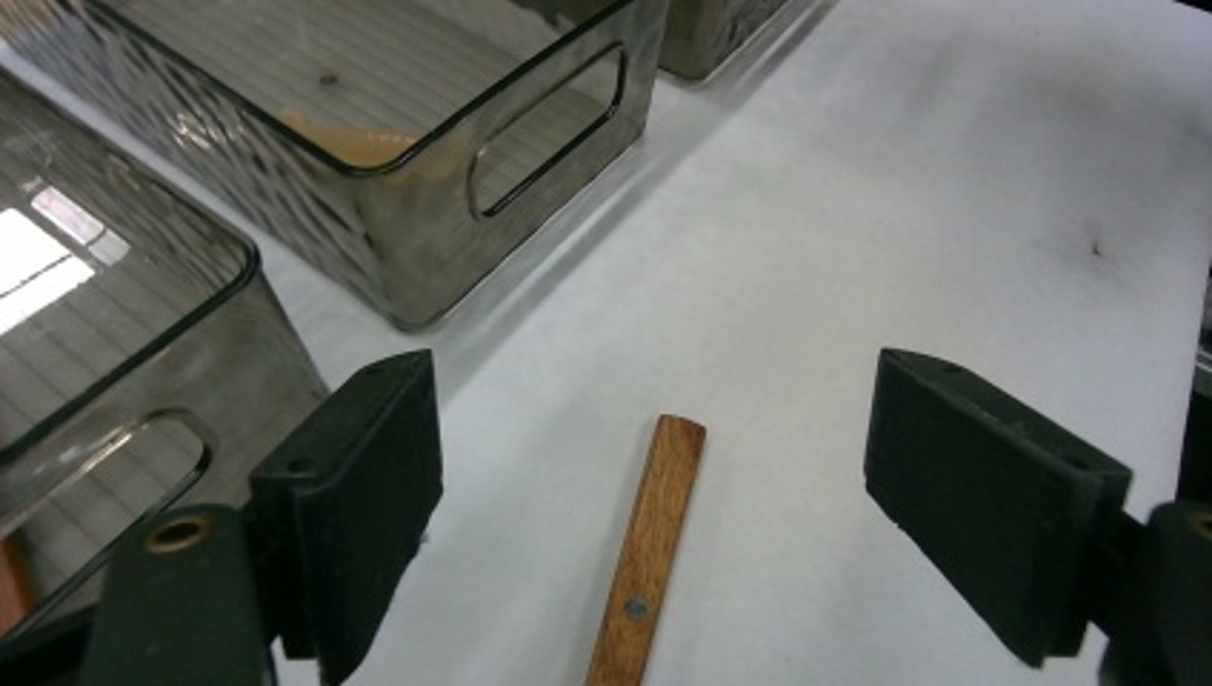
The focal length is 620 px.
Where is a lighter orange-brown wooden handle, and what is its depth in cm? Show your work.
Location: (647, 564)
Opposite edges: (621, 547), (673, 561)
Span in the image = sqrt((673 - 621)^2 + (561 - 547)^2) = 54 px
Actual span: about 1.5 cm
Depth = focal length * actual span / span in the image = 620 * 1.5 / 54 = 17.2 cm
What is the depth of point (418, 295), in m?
0.20
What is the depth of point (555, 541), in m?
0.18
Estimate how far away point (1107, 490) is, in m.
0.06
